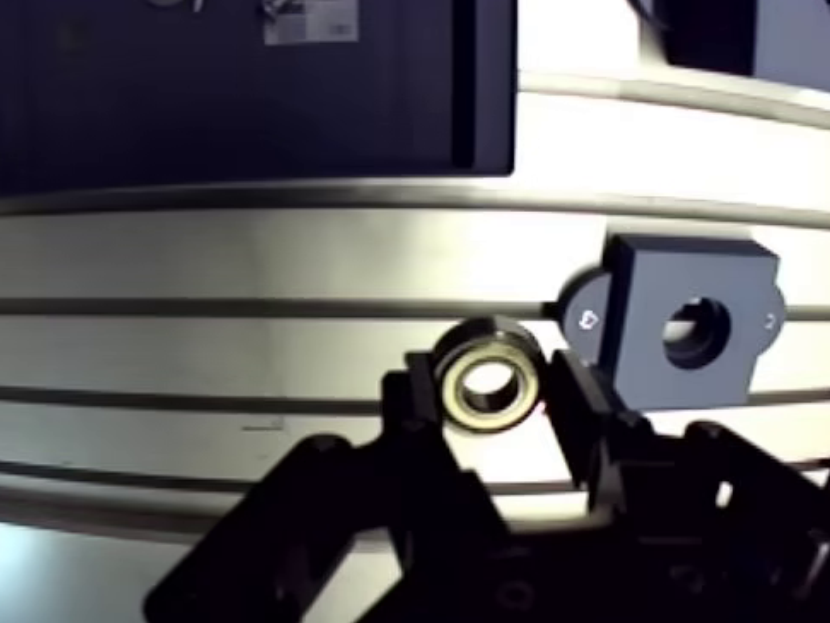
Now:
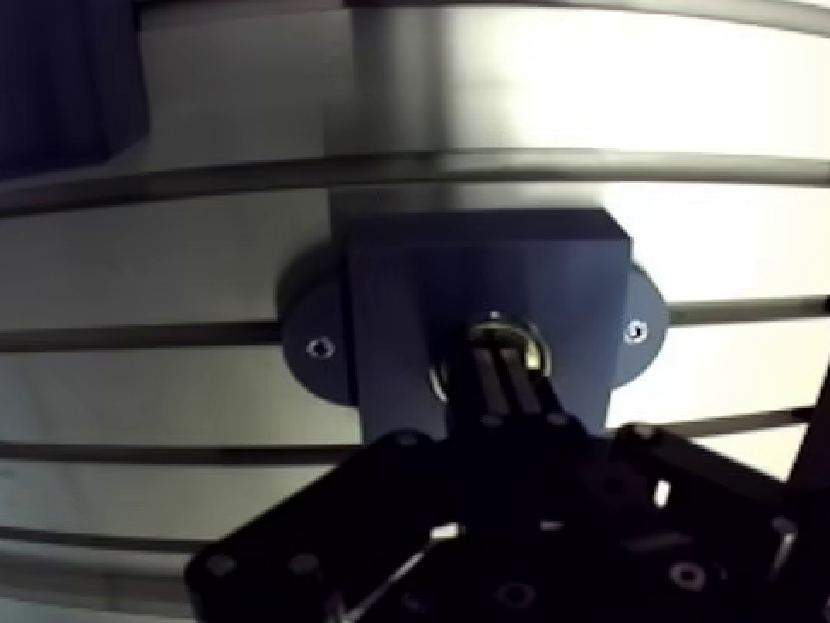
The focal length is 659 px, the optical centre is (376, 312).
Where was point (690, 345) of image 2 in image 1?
[793, 334]
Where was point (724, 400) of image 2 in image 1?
[807, 376]
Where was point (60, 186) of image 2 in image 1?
[411, 190]
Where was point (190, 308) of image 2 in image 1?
[496, 289]
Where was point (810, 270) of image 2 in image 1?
out of view
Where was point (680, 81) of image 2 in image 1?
[799, 165]
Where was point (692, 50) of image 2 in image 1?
[807, 146]
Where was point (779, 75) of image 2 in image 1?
out of view
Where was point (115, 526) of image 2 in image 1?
hidden
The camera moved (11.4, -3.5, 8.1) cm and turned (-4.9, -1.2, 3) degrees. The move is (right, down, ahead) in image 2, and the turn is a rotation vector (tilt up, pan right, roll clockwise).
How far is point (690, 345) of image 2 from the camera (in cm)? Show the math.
Same point in image 1: (793, 334)
Lens distortion: too large to triangulate
Depth by eye: about 20.6 cm
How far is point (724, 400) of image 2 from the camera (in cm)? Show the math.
Same point in image 1: (807, 376)
Lens distortion: too large to triangulate
Depth by eye: about 21.7 cm
